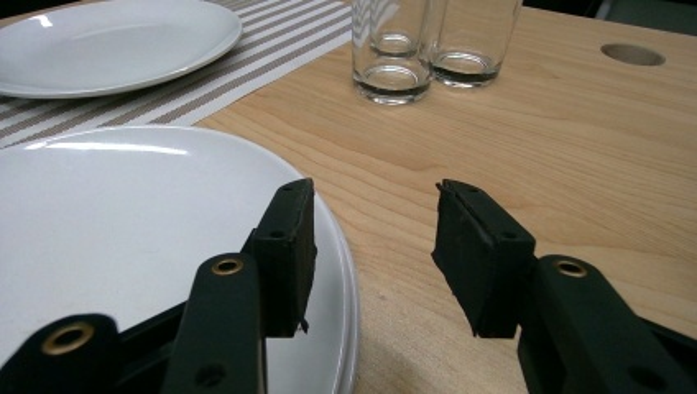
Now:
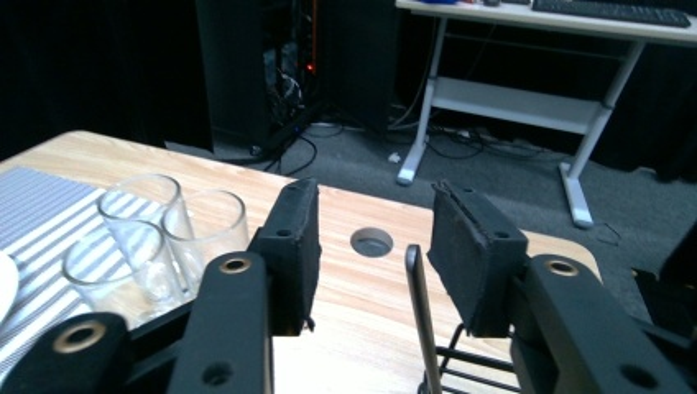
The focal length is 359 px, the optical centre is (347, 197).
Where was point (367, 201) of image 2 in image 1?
[610, 24]
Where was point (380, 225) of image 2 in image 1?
[638, 43]
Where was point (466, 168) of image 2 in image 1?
hidden
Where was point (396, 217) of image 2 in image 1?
[657, 39]
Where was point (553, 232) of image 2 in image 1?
out of view
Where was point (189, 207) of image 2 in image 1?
out of view
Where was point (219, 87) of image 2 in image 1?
out of view
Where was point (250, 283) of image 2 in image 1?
on the gripper
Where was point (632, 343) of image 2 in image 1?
on the gripper
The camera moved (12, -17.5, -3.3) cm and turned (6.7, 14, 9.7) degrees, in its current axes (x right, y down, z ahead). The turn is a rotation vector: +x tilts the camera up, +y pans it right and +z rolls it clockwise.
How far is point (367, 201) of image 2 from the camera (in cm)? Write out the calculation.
In image 1: (610, 24)
Lens distortion: small
Without the rotation = (610, 24) rotated by (-6.7, -14, -9.7) degrees = (462, 62)
Disparity in y = 62 - 201 = -139 px
Pixels from centre = 62 - 197 = -135 px
Depth = (focal length * move down - pixels from centre * move ahead) / disparity = (359 * (-17.5) - (-135) * (-3.3)) / (-139) = (-6282.5 - 445.5) / (-139) = -6728 / (-139) = 48.4 cm
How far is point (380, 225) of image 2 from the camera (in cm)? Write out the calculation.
In image 1: (638, 43)
Lens distortion: small
Without the rotation = (638, 43) rotated by (-6.7, -14, -9.7) degrees = (486, 76)
Disparity in y = 76 - 225 = -149 px
Pixels from centre = 76 - 197 = -121 px
Depth = (focal length * move down - pixels from centre * move ahead) / disparity = (359 * (-17.5) - (-121) * (-3.3)) / (-149) = (-6282.5 - 399.3) / (-149) = -6681.8 / (-149) = 44.8 cm
